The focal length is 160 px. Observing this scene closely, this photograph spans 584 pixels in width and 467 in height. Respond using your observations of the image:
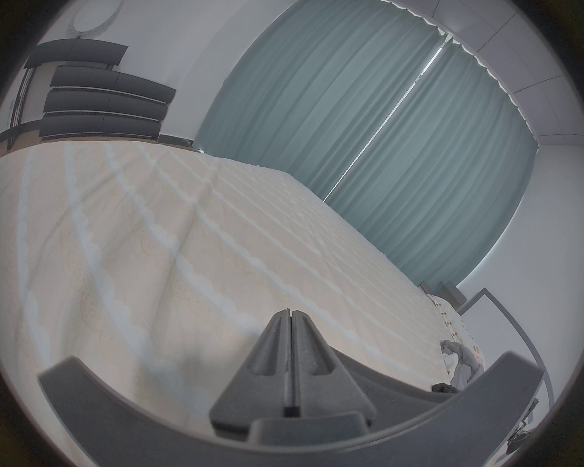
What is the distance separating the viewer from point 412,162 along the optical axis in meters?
1.03

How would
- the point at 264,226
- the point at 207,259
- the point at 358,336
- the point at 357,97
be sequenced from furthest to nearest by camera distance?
1. the point at 357,97
2. the point at 264,226
3. the point at 358,336
4. the point at 207,259

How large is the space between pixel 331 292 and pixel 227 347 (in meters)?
0.20

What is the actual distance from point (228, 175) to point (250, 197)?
0.10m

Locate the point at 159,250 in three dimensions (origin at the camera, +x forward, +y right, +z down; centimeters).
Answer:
(12.9, -13.2, 1.6)

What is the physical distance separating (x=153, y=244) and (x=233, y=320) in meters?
0.11

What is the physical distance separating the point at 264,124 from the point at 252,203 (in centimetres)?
144.2

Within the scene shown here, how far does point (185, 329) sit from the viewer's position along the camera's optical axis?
0.316 feet

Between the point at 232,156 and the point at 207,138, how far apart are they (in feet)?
1.59

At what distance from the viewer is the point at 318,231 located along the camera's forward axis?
48.1 cm

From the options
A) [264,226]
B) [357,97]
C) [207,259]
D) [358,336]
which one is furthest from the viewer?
[357,97]

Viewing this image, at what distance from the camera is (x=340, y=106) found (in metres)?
1.10

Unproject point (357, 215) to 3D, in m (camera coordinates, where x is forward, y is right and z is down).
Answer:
(1.297, 0.568, -0.161)

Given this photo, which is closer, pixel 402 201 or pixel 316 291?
pixel 316 291

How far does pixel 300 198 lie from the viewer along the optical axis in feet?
2.31

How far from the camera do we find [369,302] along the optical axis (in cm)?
31.9

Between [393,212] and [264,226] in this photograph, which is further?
[393,212]

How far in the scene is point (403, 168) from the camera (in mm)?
1076

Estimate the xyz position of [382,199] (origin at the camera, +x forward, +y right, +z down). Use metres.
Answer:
(1.201, 0.767, -0.285)

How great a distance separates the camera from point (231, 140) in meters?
1.53

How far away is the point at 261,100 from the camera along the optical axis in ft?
4.23

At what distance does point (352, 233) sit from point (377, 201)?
59.5cm

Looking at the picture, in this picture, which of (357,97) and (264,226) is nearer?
(264,226)
